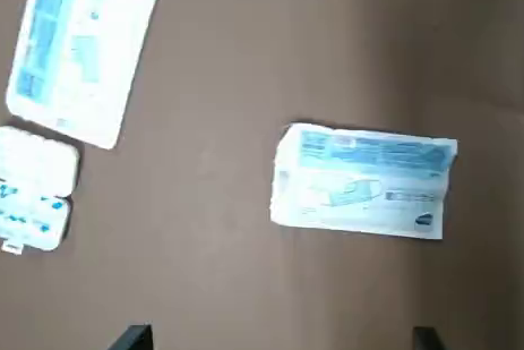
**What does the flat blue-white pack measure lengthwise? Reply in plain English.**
That's around 10 in.

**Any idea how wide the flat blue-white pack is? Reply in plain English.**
Close to 6 in.

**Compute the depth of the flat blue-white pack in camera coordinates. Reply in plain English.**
24 in.

